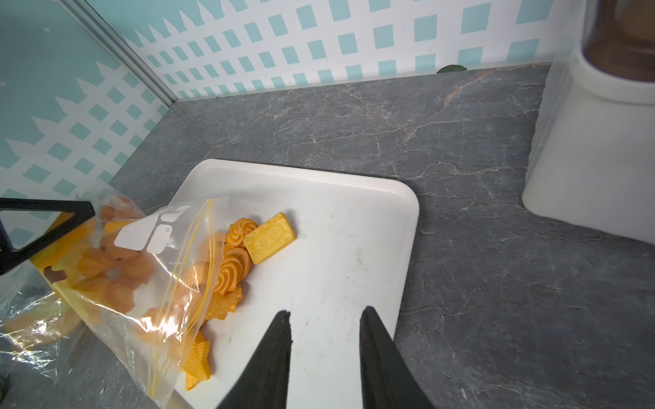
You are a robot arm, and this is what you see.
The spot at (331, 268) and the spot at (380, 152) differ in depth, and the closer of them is the spot at (331, 268).
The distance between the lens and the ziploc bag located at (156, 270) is 9.2 inches.
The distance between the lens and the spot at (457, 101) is 11.6 inches.
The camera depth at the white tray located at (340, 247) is 9.8 inches.
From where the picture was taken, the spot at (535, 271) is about 7.2 inches away.
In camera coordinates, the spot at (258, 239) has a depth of 10.8 inches.
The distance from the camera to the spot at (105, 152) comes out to 23.6 inches.
